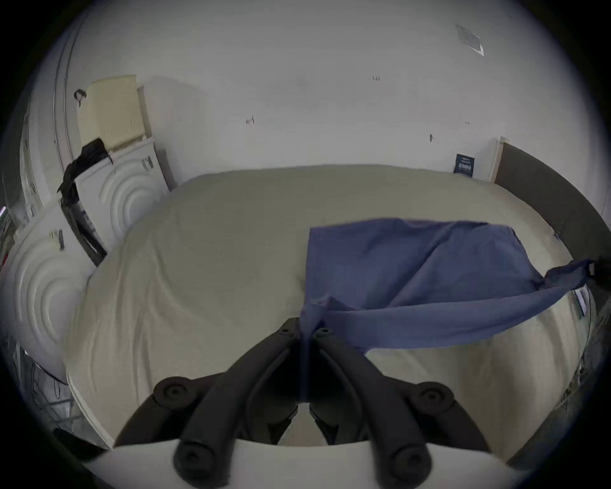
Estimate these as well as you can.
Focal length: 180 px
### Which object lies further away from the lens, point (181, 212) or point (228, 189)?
The more distant is point (228, 189).

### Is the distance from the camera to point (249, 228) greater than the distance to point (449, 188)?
no

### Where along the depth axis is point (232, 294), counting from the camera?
Point (232, 294) sits about 27.7 cm away.

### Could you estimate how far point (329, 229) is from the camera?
37.3 cm from the camera.

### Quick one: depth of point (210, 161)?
89.5 cm from the camera.

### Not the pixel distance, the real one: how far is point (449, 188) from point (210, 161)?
Close to 123.6 cm.

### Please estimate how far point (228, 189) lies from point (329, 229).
~49.4 cm

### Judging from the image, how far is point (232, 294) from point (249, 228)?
I get 19.1 cm.

